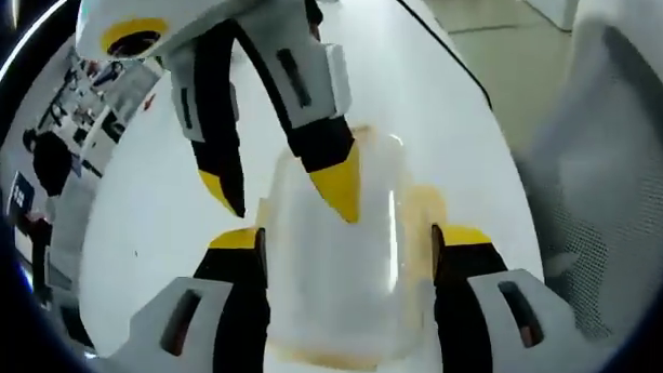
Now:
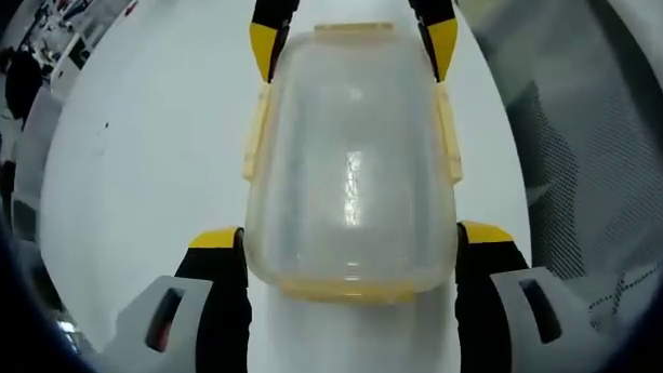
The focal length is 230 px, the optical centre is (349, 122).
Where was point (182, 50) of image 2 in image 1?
[190, 191]
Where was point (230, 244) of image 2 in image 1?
on the gripper
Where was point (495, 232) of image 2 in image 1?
on the gripper
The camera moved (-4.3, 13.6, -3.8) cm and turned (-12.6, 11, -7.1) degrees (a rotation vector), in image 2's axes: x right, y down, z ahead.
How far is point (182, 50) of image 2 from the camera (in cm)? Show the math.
In image 1: (190, 191)
Lens distortion: too large to triangulate
Depth ~ 29.3 cm
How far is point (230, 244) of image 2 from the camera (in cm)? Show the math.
In image 1: it moves with the camera, so can't triangulate
Depth ~ 8.1 cm
